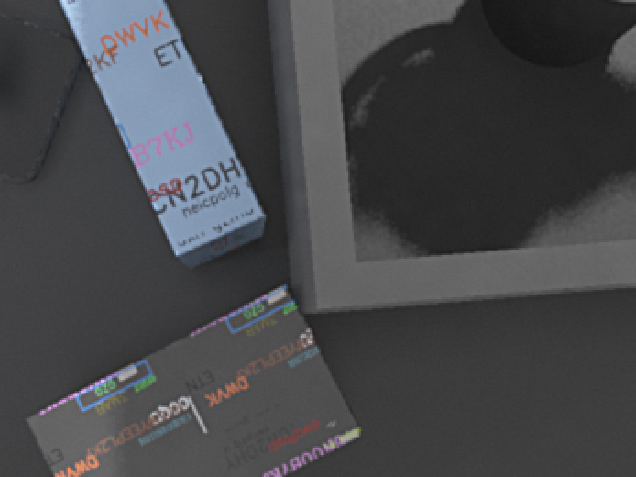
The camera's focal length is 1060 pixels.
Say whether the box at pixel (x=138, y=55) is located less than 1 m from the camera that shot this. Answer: Yep.
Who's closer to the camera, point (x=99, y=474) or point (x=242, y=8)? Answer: Point (x=99, y=474).
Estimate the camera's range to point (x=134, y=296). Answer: 0.493 m.
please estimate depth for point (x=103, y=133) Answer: 0.499 m.
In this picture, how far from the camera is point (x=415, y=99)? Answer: 0.506 m.
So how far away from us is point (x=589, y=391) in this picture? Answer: 0.503 m.
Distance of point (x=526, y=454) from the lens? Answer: 0.499 m.
